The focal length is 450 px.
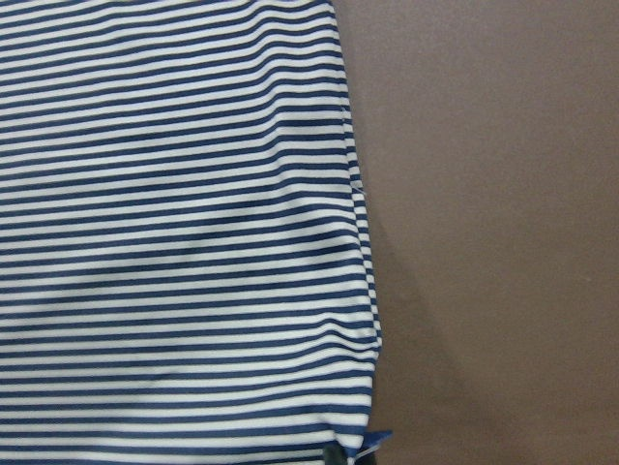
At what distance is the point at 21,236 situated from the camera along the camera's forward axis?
0.720 feet

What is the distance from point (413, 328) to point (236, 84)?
139mm

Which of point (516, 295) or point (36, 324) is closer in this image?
point (516, 295)

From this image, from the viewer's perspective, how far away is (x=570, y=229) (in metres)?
0.19

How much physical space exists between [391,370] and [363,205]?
0.241 feet

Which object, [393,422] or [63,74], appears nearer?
[393,422]

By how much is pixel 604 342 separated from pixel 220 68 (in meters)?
0.21

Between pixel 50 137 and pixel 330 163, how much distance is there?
0.461 feet

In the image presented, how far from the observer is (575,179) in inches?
7.60

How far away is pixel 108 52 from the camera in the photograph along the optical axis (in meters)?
0.22

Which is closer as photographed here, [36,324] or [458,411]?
[458,411]

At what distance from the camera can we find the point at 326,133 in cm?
20.3

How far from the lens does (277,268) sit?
0.668 feet

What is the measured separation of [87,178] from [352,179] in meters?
0.13

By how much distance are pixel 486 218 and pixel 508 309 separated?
40mm

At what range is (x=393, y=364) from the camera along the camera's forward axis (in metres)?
0.20

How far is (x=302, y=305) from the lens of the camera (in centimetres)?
19.8

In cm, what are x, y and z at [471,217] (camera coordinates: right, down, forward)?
(7.1, -0.6, 19.7)

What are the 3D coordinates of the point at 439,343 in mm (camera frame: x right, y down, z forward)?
(56, 49, 194)

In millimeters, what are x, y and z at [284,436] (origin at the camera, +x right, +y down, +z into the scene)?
(-10, 81, 177)

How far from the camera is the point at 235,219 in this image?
0.21m
